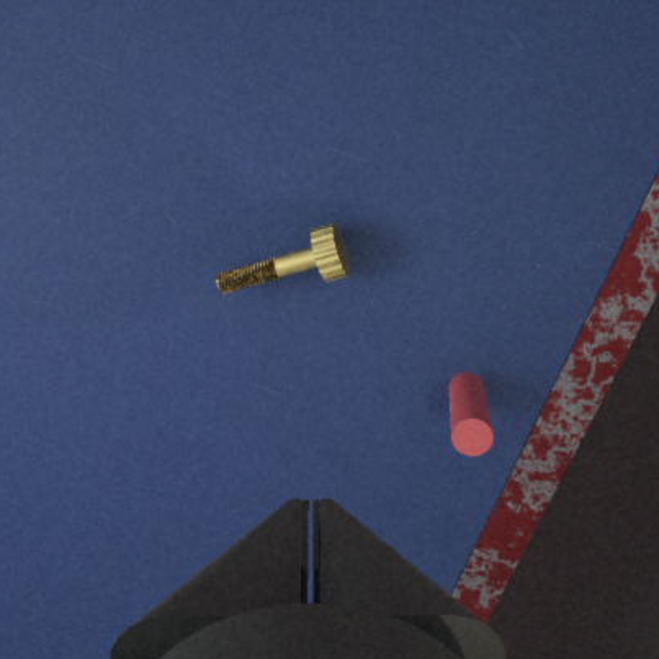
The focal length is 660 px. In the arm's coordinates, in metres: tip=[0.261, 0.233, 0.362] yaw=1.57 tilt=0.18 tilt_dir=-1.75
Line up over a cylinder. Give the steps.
Cylinder: at (470, 416)
Where the gripper would land: (394, 257)
Offset right in the image ≈ 0.055 m
Offset up in the image ≈ -0.083 m
Image right, in the arm's axes = (cos(yaw), sin(yaw)) = (cos(1.57), sin(1.57)) = (0.001, 1.000)
Image up, in the arm's axes = (-sin(yaw), cos(yaw)) = (-1.000, 0.001)
Move = offset right × image right + offset up × image up = 0.055 × (0.001, 1.000) + (-0.083) × (-1.000, 0.001) = (0.083, 0.055) m
New position = tip + move = (0.261, 0.233) + (0.083, 0.055) = (0.344, 0.288) m
Distance to move = √(0.083² + 0.055²) = 0.100 m
Already lined up (within 0.02 m)? 0.100 ≥ 0.02, so no
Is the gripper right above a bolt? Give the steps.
Bolt: at (319, 255)
Where the gripper would land: (394, 257)
Offset right in the image ≈ -0.047 m
Offset up in the image ≈ 0.006 m
Image right, in the arm's axes = (cos(yaw), sin(yaw)) = (cos(1.57), sin(1.57)) = (0.001, 1.000)
Image up, in the arm's axes = (-sin(yaw), cos(yaw)) = (-1.000, 0.001)
Move = offset right × image right + offset up × image up = -0.047 × (0.001, 1.000) + 0.006 × (-1.000, 0.001) = (-0.006, -0.047) m
New position = tip + move = (0.261, 0.233) + (-0.006, -0.047) = (0.255, 0.186) m
Distance to move = √((-0.006)² + (-0.047)²) = 0.047 m
Lined up (within 0.02 m)? 0.047 ≥ 0.02, so no
